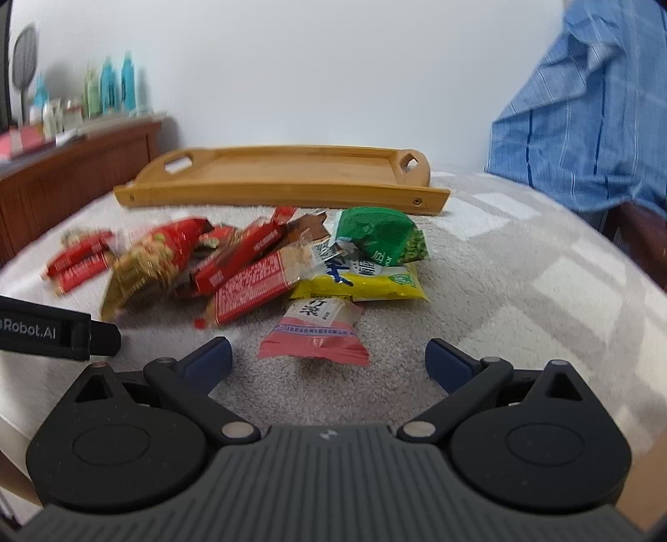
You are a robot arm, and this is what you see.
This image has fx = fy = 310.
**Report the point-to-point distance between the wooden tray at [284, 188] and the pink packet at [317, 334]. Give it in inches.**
Around 7.5 in.

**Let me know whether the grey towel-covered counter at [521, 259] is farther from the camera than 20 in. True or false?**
False.

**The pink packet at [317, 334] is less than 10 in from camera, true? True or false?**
True.

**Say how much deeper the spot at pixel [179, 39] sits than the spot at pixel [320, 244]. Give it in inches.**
Just about 14.9 in.

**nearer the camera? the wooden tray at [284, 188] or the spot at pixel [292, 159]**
That would be the wooden tray at [284, 188].

